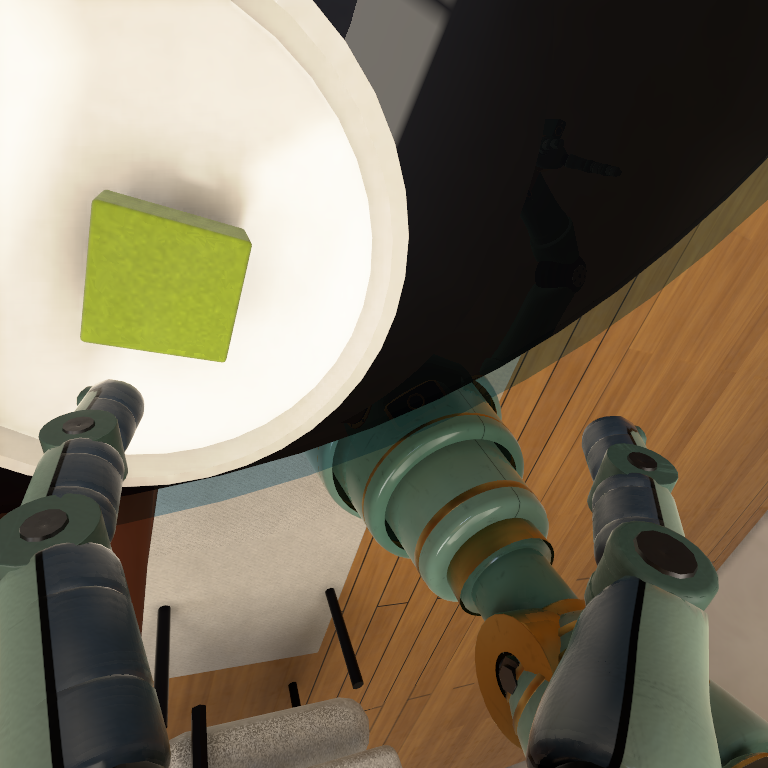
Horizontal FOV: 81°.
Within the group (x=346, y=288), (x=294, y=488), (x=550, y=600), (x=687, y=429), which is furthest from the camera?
(x=687, y=429)

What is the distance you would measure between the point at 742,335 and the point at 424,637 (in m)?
1.80

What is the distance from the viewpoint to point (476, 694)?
2.50 metres

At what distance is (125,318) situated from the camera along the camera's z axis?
0.547ft

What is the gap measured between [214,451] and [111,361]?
68 millimetres

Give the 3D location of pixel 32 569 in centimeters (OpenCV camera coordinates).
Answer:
(-3.8, 2.0, 4.8)

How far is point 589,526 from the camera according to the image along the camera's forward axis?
2036 millimetres

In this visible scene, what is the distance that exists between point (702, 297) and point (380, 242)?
173.2 cm

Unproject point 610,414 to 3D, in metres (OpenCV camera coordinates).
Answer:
(0.847, 0.114, 1.681)

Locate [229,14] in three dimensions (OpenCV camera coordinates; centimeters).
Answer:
(-5.6, -13.5, 16.4)

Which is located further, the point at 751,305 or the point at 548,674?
the point at 751,305

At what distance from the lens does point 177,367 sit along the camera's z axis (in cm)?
22.7

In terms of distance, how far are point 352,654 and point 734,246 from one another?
1786mm

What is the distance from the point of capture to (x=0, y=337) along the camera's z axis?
0.635 ft

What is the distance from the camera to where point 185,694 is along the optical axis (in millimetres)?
1584

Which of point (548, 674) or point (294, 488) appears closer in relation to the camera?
point (548, 674)

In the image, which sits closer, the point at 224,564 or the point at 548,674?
the point at 548,674

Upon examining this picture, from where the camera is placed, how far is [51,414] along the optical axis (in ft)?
0.70

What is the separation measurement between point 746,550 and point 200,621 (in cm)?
316.1

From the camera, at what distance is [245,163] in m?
0.20

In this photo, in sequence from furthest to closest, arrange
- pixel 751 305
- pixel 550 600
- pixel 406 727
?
1. pixel 406 727
2. pixel 751 305
3. pixel 550 600

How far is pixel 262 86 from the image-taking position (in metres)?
0.18

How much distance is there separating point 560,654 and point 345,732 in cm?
109.4
